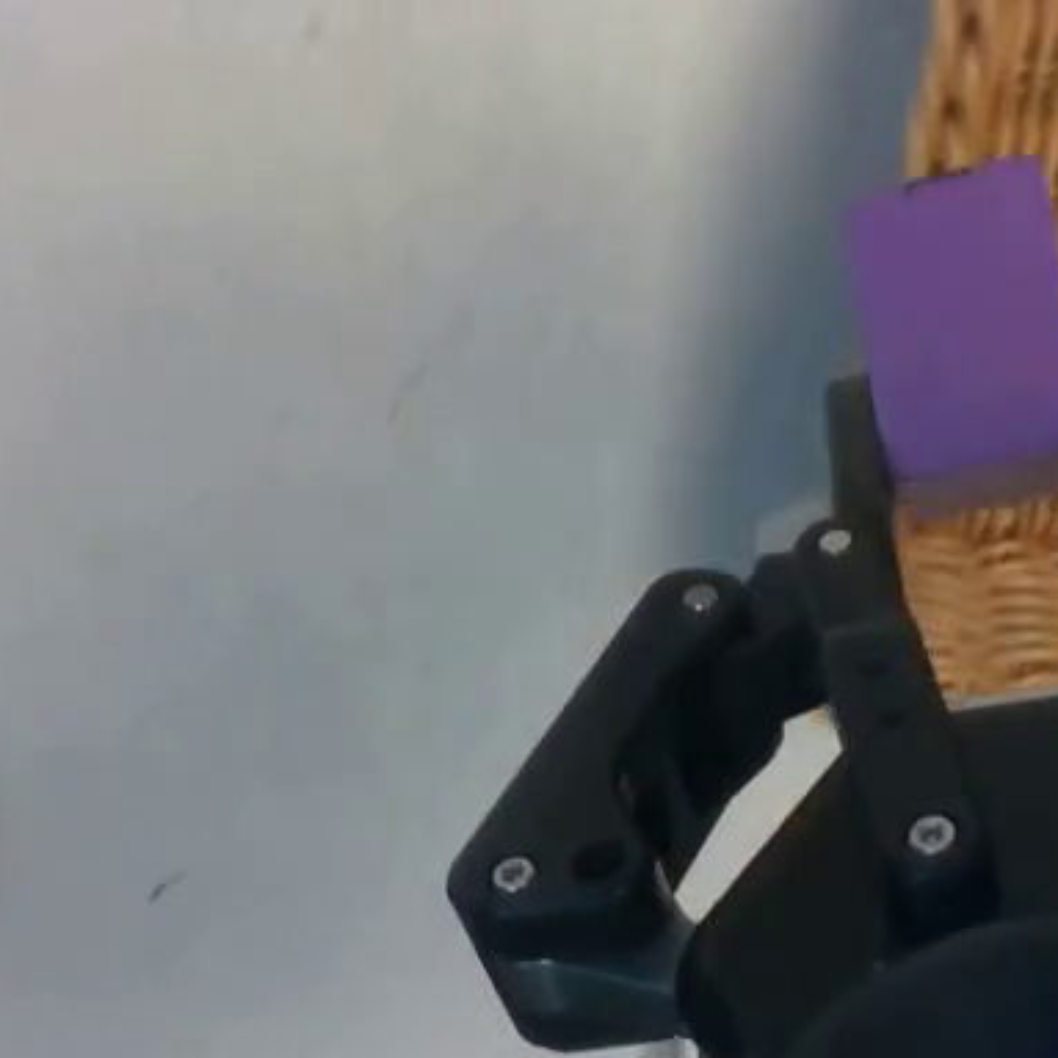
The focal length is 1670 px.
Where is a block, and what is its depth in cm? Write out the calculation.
Position in the image: (968, 335)
Endpoints: (939, 178), (1000, 504)
Size in the image = √((1000 - 939)² + (504 - 178)²) = 332 px
Real size ≈ 4.1 cm
Depth = focal length × real size / size in the image = 1670 × 4.1 / 332 = 20.6 cm
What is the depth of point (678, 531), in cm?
42.9
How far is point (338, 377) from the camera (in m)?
0.396
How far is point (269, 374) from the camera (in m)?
0.395
